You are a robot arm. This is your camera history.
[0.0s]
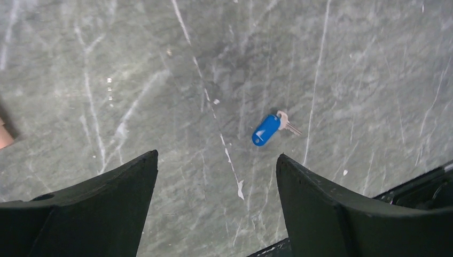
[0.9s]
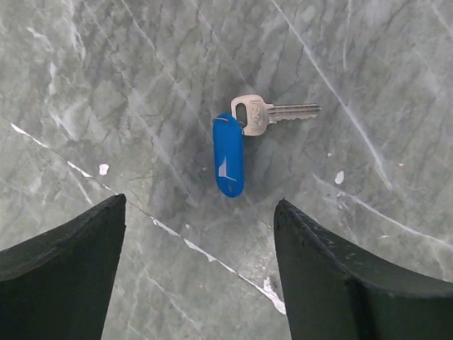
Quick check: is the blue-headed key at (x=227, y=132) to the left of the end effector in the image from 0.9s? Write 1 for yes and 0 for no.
0

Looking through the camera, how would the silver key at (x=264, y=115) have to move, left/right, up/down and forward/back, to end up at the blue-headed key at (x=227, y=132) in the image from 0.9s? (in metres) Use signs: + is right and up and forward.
-0.022, -0.011, -0.014

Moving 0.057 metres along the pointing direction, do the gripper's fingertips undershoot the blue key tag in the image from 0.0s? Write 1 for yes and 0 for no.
1

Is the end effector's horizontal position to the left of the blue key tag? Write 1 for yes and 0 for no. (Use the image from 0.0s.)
1

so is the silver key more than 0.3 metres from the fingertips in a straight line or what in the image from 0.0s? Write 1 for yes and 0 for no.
0

